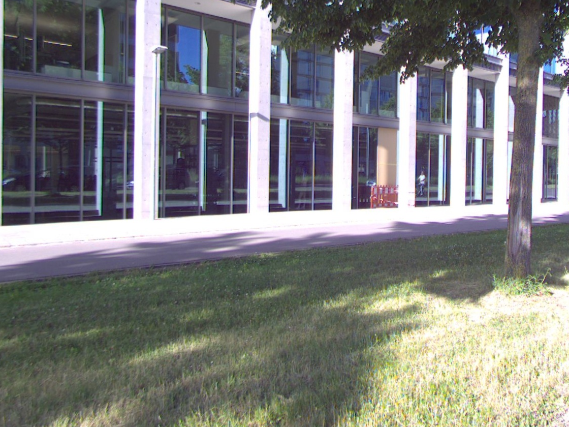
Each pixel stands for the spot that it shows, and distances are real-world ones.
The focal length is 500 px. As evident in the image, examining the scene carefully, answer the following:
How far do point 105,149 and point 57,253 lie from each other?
8.72 meters

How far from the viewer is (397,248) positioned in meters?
9.72

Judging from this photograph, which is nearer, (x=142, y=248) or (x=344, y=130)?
(x=142, y=248)

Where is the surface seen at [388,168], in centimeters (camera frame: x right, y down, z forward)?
(485, -201, 2289)

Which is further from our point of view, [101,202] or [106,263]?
[101,202]

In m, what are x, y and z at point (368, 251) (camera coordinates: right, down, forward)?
(1.60, 0.69, 9.49)

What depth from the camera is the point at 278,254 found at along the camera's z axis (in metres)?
9.21

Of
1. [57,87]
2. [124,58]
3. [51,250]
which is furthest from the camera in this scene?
[124,58]

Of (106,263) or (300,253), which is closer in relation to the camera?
(106,263)

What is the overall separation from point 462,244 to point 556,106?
1067 inches

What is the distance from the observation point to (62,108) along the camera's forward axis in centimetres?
2509

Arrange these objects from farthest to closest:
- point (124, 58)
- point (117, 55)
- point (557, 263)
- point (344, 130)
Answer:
point (344, 130), point (117, 55), point (124, 58), point (557, 263)

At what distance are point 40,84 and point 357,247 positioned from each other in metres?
10.0

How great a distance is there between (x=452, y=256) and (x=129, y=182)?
10.8m

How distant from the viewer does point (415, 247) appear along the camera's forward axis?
9758 mm

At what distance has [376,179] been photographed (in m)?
22.5

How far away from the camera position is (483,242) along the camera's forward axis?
1021 centimetres

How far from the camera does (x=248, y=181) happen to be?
1673 centimetres

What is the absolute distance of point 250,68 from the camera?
1634 centimetres

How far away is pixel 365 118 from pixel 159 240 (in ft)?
43.8

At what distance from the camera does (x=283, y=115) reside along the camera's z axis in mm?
19209

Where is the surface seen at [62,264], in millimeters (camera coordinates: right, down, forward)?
(-3436, 738, 8283)

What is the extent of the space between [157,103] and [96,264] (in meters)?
9.25
